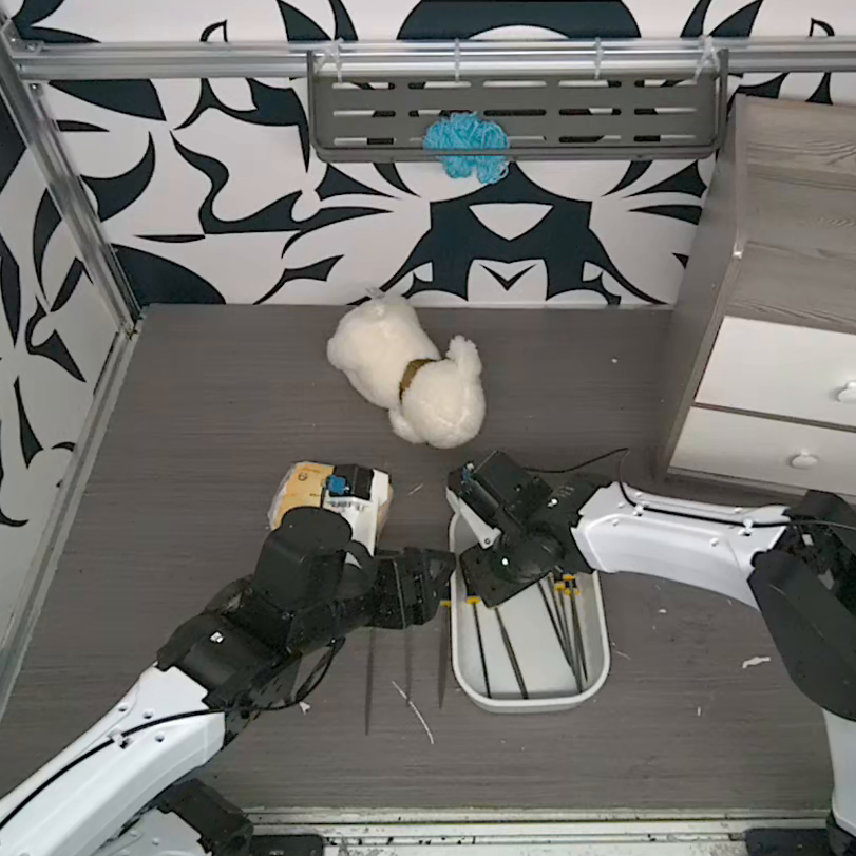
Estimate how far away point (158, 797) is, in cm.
52.2
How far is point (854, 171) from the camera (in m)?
0.918
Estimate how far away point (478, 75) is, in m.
0.948
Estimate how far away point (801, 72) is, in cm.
98.0
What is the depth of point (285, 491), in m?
0.977
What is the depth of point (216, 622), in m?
0.598
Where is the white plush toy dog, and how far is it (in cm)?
(435, 398), 101.7 cm
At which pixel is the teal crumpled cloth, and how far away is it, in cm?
(473, 131), 92.0 cm
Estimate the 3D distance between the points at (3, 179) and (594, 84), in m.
0.722
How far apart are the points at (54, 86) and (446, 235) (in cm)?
53.1
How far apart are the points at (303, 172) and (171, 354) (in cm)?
33.8
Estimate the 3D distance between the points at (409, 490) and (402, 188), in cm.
41.5
